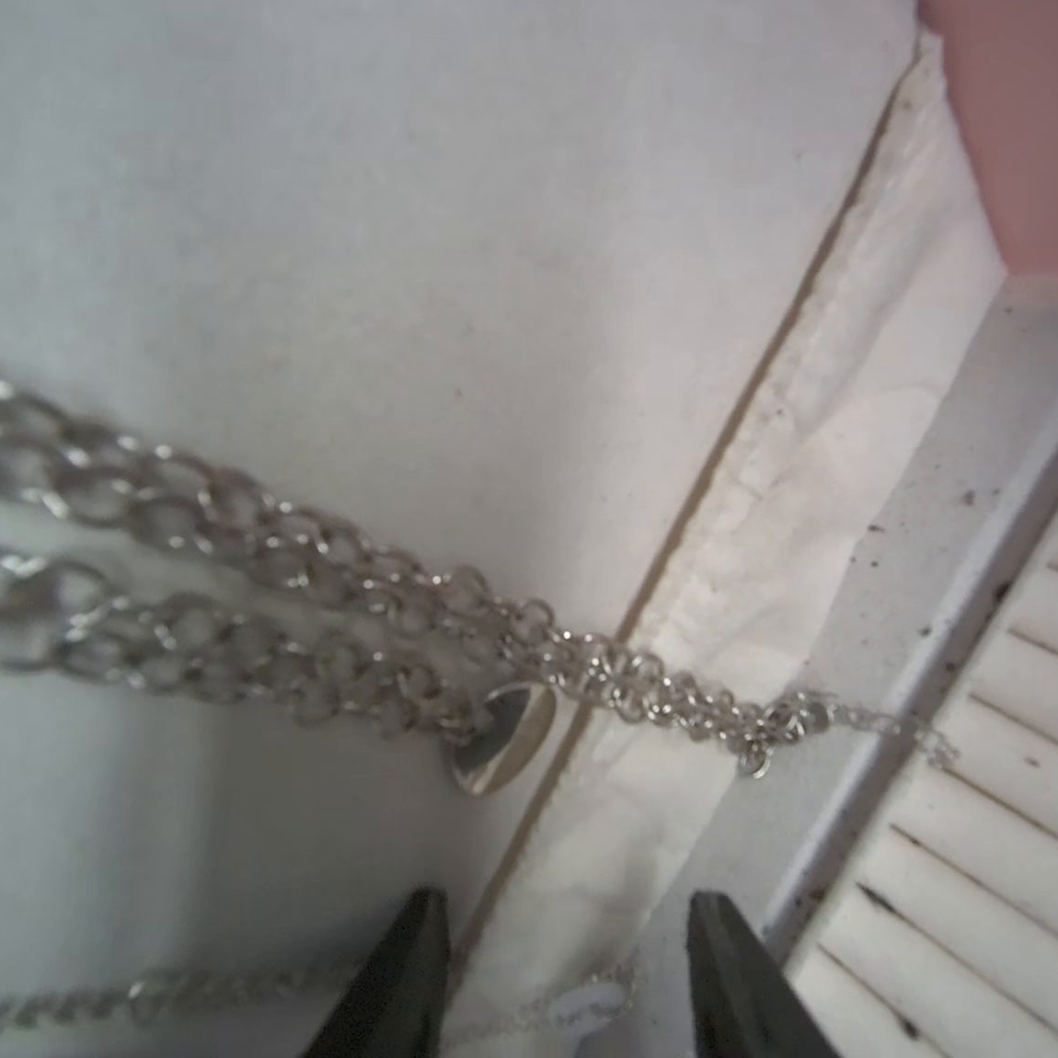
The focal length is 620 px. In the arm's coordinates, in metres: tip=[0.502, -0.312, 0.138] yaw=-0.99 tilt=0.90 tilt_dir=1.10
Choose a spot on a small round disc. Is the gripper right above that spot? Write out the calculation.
Small round disc: at (503, 737)
Where the gripper would land: (657, 849)
Gap right in the image ≈ -0.002 m
Gap up in the image ≈ 0.021 m
Image right, in the arm's axes = (cos(yaw), sin(yaw)) = (cos(-0.99), sin(-0.99)) = (0.549, -0.836)
Image up, in the arm's axes = (-sin(yaw), cos(yaw)) = (0.836, 0.549)
Move = gap right × image right + gap up × image up = -0.002 × (0.549, -0.836) + 0.021 × (0.836, 0.549) = (0.016, 0.013) m
Target = tip + move = (0.502, -0.312) + (0.016, 0.013) = (0.518, -0.299) m
Length of the move = √(0.016² + 0.013²) = 0.021 m
Lined up (within 0.02 m)? 0.021 ≥ 0.02, so no
